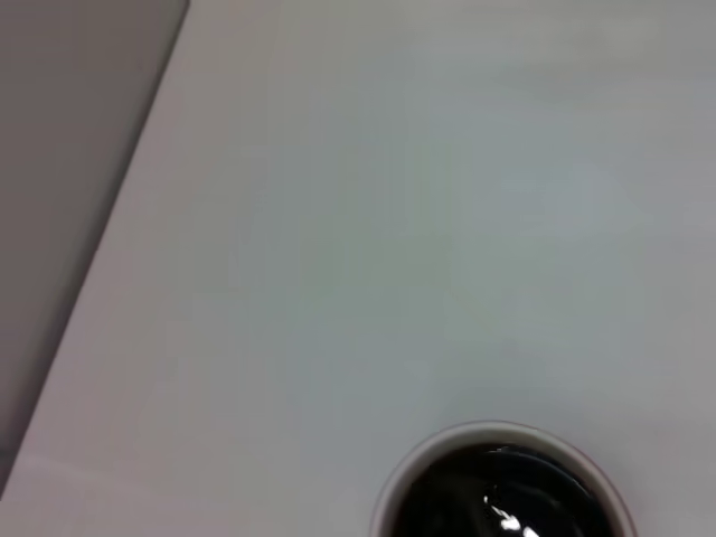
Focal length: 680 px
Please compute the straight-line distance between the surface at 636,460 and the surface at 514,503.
Roughly 6.1 cm in a straight line.

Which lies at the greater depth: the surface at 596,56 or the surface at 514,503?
Farther: the surface at 596,56

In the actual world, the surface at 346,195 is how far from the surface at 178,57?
I'd say 16.5 cm.

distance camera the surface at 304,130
Its depth is about 39.9 cm.

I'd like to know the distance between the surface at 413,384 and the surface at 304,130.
Roughly 16.7 cm in a straight line.

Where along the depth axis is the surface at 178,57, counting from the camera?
Approximately 44.8 cm.

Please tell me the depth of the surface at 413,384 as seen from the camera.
Depth: 32.0 cm.

